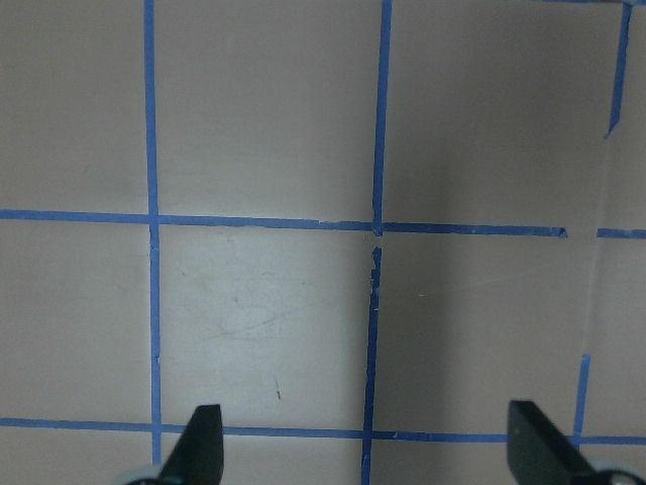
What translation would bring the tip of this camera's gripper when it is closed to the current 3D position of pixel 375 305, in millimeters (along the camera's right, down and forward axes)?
(43, 10, 353)

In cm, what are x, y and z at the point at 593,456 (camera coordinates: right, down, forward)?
(30.9, 24.5, 53.9)

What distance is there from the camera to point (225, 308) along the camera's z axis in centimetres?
51.4

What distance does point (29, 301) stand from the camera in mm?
512

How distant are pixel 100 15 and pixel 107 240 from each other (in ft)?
0.751

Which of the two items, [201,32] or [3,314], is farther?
[3,314]

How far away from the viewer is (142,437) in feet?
1.754

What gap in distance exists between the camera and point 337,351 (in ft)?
1.708

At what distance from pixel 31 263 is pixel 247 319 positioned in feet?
0.790

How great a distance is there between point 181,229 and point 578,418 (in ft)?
1.620

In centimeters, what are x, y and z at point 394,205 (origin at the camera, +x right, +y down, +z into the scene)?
(7.3, -4.1, 49.8)

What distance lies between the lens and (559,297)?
512mm

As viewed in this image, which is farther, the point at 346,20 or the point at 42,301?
the point at 42,301

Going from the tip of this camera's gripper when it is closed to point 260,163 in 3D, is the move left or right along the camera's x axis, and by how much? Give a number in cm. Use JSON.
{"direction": "left", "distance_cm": 8.0}

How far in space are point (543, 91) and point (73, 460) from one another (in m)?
0.659

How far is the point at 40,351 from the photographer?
1.705 feet

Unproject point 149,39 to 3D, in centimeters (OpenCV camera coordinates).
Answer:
(-17.8, -20.7, 47.3)

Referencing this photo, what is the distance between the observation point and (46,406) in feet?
1.736

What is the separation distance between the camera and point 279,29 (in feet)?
1.548

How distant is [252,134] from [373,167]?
131mm

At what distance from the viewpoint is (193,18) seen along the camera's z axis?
47.0cm

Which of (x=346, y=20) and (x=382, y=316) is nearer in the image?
(x=346, y=20)

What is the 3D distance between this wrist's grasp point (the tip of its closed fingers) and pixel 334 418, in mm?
398

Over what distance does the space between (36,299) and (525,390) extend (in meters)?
0.552

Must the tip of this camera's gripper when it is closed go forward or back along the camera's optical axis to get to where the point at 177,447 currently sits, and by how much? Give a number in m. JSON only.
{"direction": "back", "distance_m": 0.041}
